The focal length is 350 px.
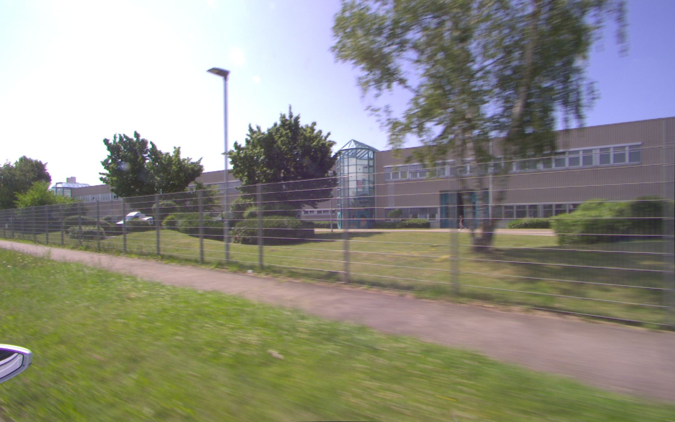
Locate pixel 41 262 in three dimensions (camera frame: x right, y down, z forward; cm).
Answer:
(-868, 126, 1010)

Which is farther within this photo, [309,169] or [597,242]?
[309,169]

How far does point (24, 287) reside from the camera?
22.2ft

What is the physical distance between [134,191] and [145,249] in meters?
19.0

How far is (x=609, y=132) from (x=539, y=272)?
3836 cm

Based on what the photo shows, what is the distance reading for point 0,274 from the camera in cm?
800

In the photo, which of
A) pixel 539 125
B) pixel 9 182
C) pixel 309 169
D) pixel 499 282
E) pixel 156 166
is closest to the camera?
pixel 499 282

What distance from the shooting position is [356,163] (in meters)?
46.1

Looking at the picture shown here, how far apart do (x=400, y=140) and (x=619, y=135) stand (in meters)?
37.3

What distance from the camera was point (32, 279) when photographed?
7441 millimetres

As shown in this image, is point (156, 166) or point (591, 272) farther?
point (156, 166)

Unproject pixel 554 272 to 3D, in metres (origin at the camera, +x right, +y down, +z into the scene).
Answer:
(3.85, 0.94, 6.15)

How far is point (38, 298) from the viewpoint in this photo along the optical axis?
5.84m

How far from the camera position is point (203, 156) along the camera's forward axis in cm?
3142

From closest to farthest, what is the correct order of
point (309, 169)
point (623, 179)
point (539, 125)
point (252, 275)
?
1. point (539, 125)
2. point (252, 275)
3. point (309, 169)
4. point (623, 179)

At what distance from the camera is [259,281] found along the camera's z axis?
24.6ft

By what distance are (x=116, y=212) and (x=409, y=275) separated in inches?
467

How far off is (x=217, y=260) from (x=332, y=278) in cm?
418

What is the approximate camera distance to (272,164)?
23.5 metres

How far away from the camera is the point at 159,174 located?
1148 inches

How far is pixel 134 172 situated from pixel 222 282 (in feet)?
82.3

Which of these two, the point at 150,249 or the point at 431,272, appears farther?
the point at 150,249

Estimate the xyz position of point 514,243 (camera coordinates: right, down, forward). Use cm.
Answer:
(826, 116, 1619)
